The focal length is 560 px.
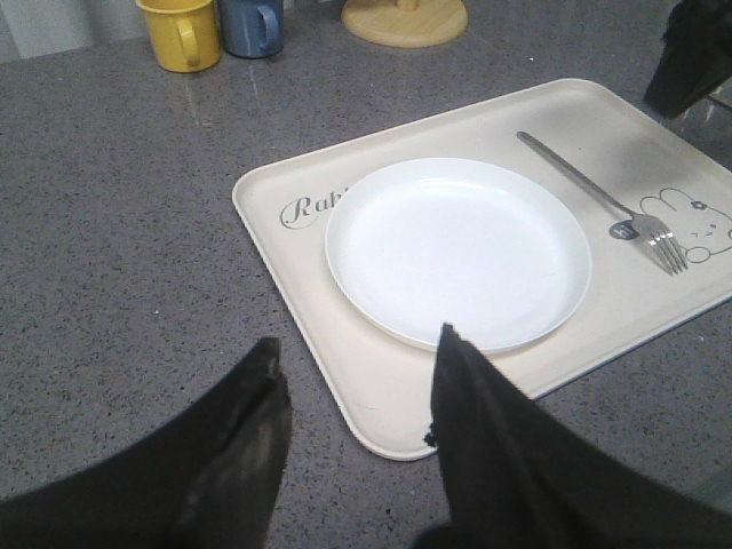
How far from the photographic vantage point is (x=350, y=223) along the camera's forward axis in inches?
16.49

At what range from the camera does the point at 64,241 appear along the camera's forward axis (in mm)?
414

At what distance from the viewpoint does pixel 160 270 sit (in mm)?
396

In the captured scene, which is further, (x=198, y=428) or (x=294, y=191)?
(x=294, y=191)

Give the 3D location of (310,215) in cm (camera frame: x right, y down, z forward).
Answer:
(-4.4, -2.6, 43.3)

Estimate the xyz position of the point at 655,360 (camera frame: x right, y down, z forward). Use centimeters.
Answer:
(18.0, 7.0, 35.3)

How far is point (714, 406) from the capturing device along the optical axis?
13.08 inches

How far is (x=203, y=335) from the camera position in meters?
0.359

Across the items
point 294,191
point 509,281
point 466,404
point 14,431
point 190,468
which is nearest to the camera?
point 190,468

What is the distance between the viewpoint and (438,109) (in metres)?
0.541

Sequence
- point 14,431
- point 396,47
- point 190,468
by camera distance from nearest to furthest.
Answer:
1. point 190,468
2. point 14,431
3. point 396,47

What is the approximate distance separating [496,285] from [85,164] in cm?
35.2

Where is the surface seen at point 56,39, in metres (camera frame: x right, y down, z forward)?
(-0.330, -0.223, 0.601)

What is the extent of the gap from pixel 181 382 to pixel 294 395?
0.225ft

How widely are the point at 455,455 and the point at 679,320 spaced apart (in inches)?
12.78

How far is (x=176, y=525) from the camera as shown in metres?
0.061

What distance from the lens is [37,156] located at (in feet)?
1.587

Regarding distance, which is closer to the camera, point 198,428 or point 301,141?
point 198,428

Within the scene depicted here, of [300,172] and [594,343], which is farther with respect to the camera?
[300,172]

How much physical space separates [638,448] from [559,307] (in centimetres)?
9.5

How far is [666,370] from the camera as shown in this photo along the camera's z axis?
13.72 inches

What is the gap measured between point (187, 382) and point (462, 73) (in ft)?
1.369

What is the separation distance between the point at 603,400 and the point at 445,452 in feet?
0.853
